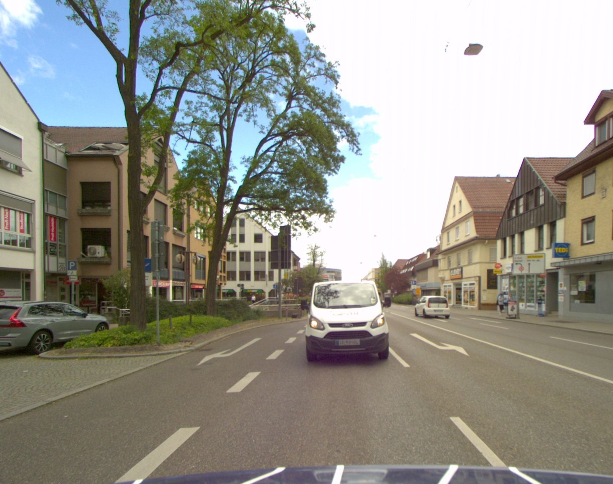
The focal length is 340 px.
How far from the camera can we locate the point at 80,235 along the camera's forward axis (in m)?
25.8

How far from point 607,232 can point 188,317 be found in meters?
21.7

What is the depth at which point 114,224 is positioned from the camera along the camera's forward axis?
1008 inches

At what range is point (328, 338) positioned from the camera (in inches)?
274

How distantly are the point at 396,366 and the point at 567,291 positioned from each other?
17.9 meters

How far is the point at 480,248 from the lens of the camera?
31.9 m

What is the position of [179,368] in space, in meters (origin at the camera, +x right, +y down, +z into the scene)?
(-3.18, 3.22, 8.45)

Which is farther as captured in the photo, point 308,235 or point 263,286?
point 263,286

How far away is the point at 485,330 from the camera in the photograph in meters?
13.4

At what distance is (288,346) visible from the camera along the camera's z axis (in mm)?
11131

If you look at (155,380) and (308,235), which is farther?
(308,235)

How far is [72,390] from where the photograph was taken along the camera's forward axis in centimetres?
657

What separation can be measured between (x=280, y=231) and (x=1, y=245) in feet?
53.5

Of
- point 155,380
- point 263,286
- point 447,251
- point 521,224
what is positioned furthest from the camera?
point 263,286

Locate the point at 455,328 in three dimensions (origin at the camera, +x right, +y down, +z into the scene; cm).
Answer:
(683, 392, 1423)

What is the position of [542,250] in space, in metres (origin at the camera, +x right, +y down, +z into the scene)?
(16.15, 0.55, 21.55)

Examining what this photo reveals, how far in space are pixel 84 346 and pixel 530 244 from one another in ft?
86.7

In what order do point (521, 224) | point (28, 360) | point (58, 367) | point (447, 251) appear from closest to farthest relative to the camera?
point (58, 367)
point (28, 360)
point (521, 224)
point (447, 251)

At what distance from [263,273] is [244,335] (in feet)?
149

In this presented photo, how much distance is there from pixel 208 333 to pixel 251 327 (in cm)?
390

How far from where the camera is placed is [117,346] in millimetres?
10271

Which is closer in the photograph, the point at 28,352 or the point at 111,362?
the point at 111,362

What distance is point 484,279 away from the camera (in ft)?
103
